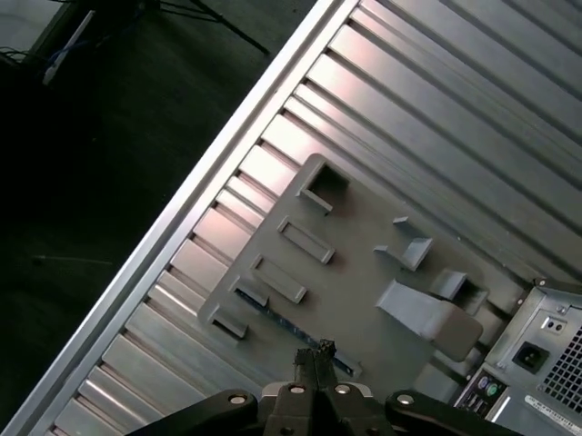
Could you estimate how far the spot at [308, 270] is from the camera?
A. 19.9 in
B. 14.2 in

B.

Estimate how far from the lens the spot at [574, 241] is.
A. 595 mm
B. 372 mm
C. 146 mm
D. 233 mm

B.

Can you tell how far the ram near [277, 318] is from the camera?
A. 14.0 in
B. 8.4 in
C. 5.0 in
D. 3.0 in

A.

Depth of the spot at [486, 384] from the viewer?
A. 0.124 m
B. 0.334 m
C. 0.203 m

B.

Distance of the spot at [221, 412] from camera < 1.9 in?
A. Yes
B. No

B.

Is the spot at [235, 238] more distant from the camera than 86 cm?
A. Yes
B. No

B.

